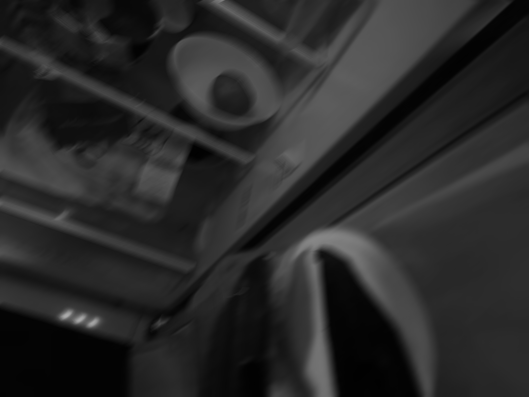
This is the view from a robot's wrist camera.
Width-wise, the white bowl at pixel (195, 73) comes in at 161 mm.
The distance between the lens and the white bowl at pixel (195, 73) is 498 mm.
